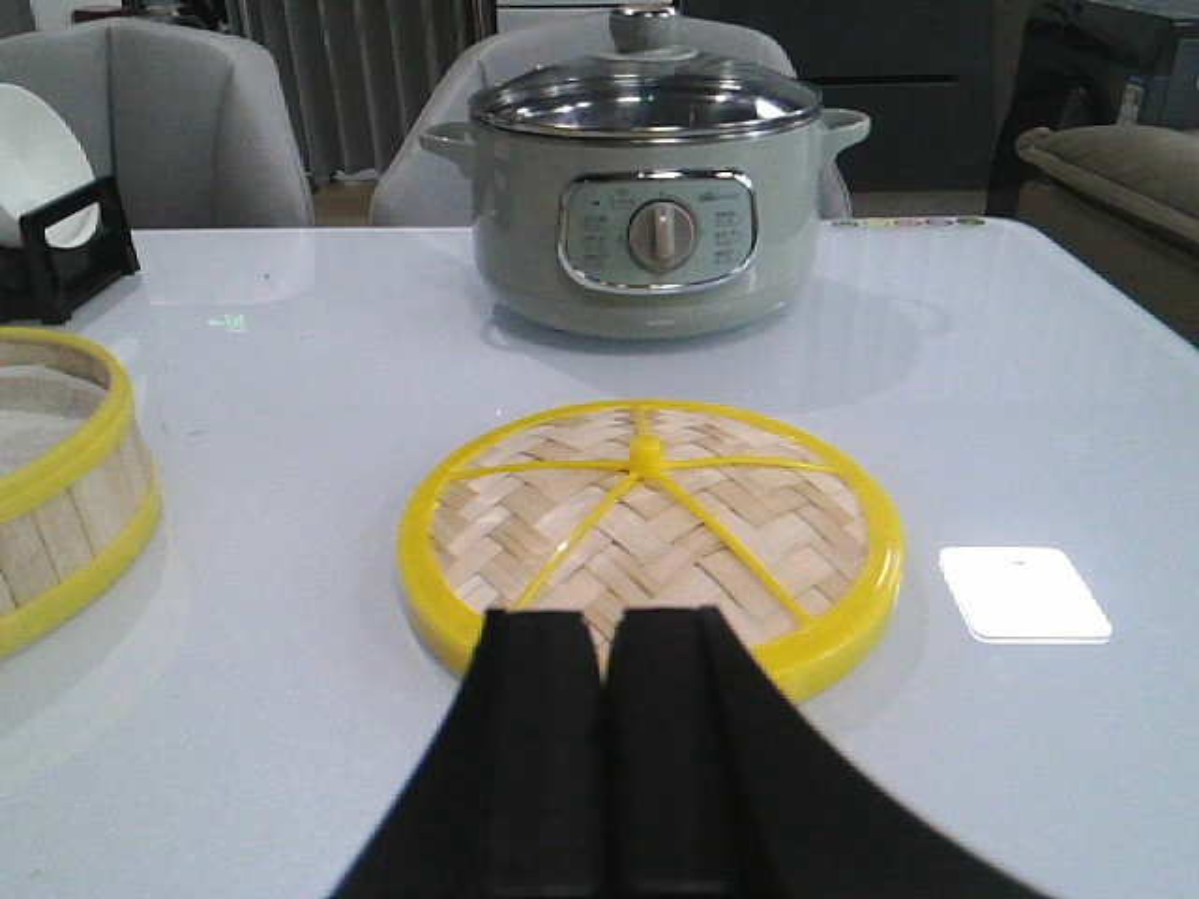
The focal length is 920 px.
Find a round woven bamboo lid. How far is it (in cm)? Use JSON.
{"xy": [602, 510], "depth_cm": 38.2}
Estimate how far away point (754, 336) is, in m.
0.630
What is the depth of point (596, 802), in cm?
8.1
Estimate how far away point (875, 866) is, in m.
0.067
